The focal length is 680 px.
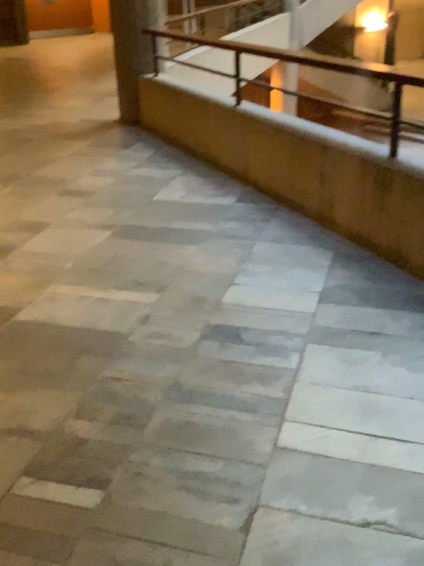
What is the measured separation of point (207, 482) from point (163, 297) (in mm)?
1292

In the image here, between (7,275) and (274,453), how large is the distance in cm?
193

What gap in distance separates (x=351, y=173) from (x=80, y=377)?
2.06 metres

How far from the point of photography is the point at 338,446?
7.36 ft

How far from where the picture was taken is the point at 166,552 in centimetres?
186

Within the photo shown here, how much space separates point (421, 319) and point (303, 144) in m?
1.71

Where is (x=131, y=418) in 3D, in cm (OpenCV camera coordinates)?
(-28, 48, 240)

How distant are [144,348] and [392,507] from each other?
122cm

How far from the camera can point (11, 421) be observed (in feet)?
7.86

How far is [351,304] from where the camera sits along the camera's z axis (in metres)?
3.15

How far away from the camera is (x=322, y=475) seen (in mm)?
2122

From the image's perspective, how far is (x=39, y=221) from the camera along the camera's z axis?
4.28 m

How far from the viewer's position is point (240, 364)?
8.88 feet

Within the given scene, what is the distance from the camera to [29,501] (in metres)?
2.04

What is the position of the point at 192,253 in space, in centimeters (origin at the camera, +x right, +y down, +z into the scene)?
(-11, -17, 375)

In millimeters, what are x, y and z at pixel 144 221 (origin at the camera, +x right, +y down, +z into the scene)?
(-425, -389, 4231)

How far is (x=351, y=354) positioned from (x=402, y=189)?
45.5 inches

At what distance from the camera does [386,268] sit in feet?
11.5
